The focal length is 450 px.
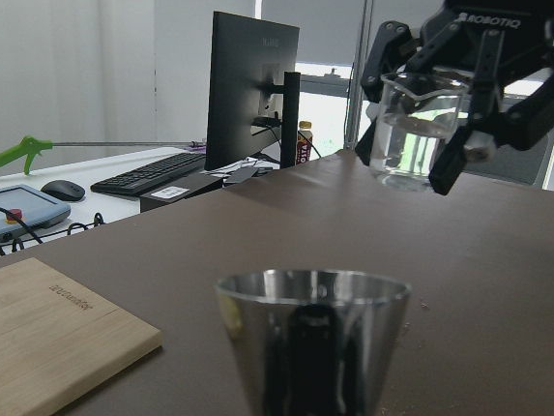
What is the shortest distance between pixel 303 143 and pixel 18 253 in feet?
3.06

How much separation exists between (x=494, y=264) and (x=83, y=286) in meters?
0.58

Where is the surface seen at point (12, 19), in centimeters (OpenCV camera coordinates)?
(-137.4, -97.6, 227.9)

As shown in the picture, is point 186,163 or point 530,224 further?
point 186,163

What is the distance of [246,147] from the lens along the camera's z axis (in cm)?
108.3

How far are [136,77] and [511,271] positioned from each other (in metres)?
2.13

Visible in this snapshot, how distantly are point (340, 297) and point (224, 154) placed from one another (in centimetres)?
79.6

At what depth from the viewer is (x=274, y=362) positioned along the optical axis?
0.525ft

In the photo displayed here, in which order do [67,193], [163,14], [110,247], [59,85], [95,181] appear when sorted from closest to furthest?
1. [110,247]
2. [67,193]
3. [95,181]
4. [163,14]
5. [59,85]

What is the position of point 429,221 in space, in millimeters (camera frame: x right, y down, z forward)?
(285, 24, 846)

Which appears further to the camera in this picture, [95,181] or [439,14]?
[95,181]

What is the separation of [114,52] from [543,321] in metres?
2.38

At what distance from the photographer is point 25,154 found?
1.22 m

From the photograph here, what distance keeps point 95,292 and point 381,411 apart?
346 mm

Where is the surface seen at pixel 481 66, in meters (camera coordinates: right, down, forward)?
(0.137, -0.096, 0.305)

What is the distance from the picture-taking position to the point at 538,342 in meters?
0.50

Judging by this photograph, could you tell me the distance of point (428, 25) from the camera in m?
0.35

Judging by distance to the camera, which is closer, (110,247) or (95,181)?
(110,247)

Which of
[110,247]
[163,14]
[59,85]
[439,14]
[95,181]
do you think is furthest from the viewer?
[59,85]

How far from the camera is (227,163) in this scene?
1.00 metres

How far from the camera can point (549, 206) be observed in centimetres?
98.3

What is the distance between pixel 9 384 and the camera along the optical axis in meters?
0.36

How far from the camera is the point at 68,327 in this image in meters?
0.44
